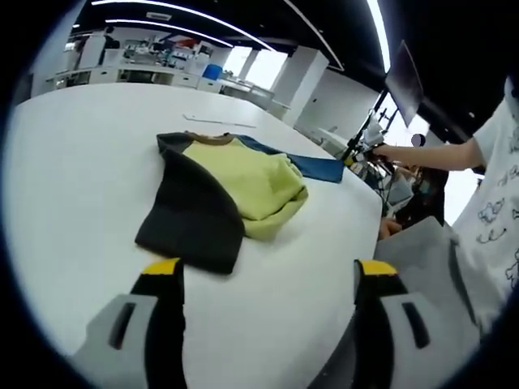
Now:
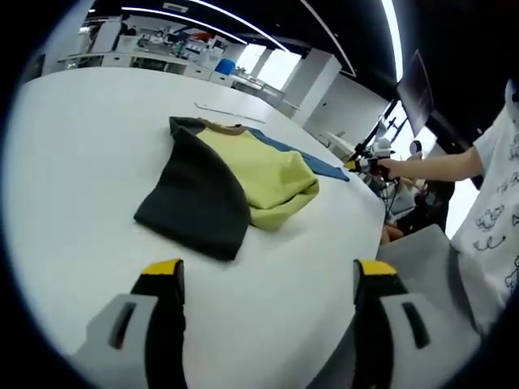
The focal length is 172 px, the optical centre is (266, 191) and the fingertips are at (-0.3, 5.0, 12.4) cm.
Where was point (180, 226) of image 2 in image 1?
[178, 245]
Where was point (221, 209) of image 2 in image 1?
[215, 224]
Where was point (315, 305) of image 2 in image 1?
[314, 309]
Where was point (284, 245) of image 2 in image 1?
[280, 254]
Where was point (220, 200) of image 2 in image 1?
[213, 215]
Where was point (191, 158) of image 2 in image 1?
[181, 177]
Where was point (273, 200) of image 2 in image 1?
[265, 210]
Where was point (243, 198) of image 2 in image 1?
[235, 211]
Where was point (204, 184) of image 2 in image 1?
[197, 201]
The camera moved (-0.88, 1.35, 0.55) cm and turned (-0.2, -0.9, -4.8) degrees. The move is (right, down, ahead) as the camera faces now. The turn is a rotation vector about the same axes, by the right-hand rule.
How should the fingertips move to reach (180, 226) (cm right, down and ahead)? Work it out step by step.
In image 1: (178, 245)
Lens distortion: too large to triangulate
Depth ~ 14.4 cm
Right of the camera ~ -8.1 cm
Down from the camera ~ 3.3 cm
Offset = (right, down, depth) - fingertips = (-8.1, 3.3, 14.4) - (-0.3, 5.0, 12.4) = (-7.8, -1.7, 2.0) cm
Between the fingers? no
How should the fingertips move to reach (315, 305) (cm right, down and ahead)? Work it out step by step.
In image 1: (314, 309)
Lens distortion: too large to triangulate
Depth ~ 15.4 cm
Right of the camera ~ 5.3 cm
Down from the camera ~ 12.6 cm
Offset = (right, down, depth) - fingertips = (5.3, 12.6, 15.4) - (-0.3, 5.0, 12.4) = (5.6, 7.6, 3.0) cm
Between the fingers? no
